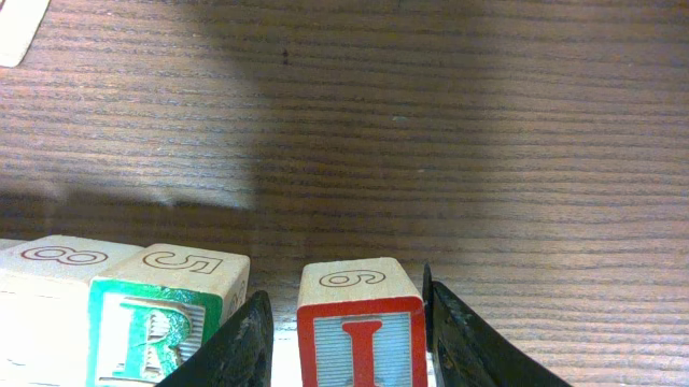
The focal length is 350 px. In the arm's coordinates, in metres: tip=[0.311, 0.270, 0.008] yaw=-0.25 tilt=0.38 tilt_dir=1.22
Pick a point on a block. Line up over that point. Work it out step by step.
Block: at (360, 311)
Where the gripper would land: (340, 320)
Gap right in the image: about 0.004 m
Gap up in the image: about 0.008 m
Image right, in the arm's axes = (cos(yaw), sin(yaw)) = (cos(-0.25), sin(-0.25)) = (0.969, -0.247)
Image up, in the arm's axes = (-sin(yaw), cos(yaw)) = (0.247, 0.969)
Move = gap right * image right + gap up * image up = 0.004 * (0.969, -0.247) + 0.008 * (0.247, 0.969) = (0.006, 0.007) m
Target = tip + move = (0.311, 0.270) + (0.006, 0.007) = (0.317, 0.277) m
Distance to move = sqrt(0.006^2 + 0.007^2) = 0.009 m
Already lined up (within 0.02 m)? 0.009 < 0.02, so yes
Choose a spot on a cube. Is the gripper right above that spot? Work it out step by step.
Cube: at (51, 264)
Where the gripper would land: (340, 320)
Gap right in the image: about -0.068 m
Gap up in the image: about 0.018 m
Image right, in the arm's axes = (cos(yaw), sin(yaw)) = (cos(-0.25), sin(-0.25)) = (0.969, -0.247)
Image up, in the arm's axes = (-sin(yaw), cos(yaw)) = (0.247, 0.969)
Move = gap right * image right + gap up * image up = -0.068 * (0.969, -0.247) + 0.018 * (0.247, 0.969) = (-0.061, 0.034) m
Target = tip + move = (0.311, 0.270) + (-0.061, 0.034) = (0.250, 0.304) m
Distance to move = sqrt((-0.061)^2 + 0.034^2) = 0.070 m
Lined up (within 0.02 m)? 0.070 >= 0.02, so no
